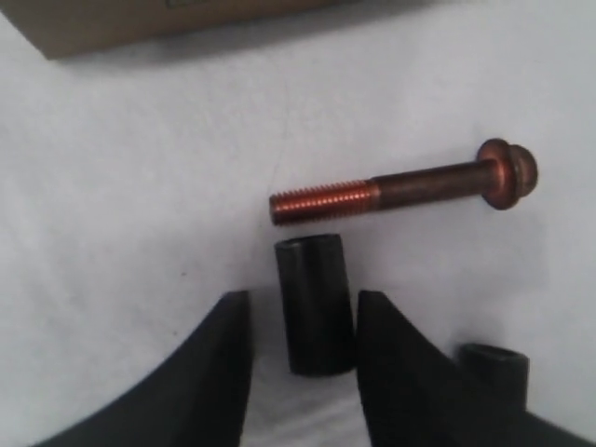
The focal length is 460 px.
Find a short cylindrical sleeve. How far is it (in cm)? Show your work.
Pixel: (316, 308)
Edges: (308, 237), (325, 375)
Span in pixels = sqrt((325 - 308)^2 + (375 - 237)^2) = 139 px
Actual span ≈ 3.5 cm
Depth = focal length * actual span / span in pixels = 460 * 3.5 / 139 = 11.6 cm
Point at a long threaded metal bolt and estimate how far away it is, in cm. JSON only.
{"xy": [400, 186], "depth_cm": 13.1}
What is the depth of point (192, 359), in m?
0.083
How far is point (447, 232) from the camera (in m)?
0.144
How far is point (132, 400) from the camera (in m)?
0.070
